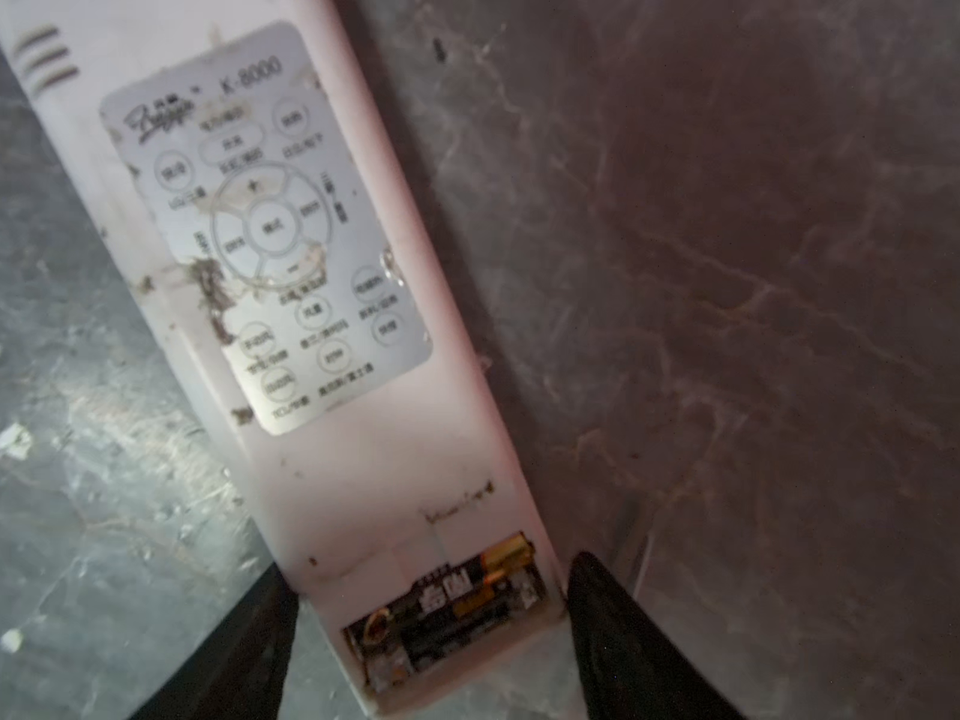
In this photo, would you say the white remote control @ <294, 249> is down or up from the batteries @ <450, 599>?
Answer: up
In the image, does the gripper appear to the left of the white remote control @ <294, 249>?
Answer: no
To put the batteries @ <450, 599> where the white remote control @ <294, 249> is, should it go right or left in the photo?
Answer: left
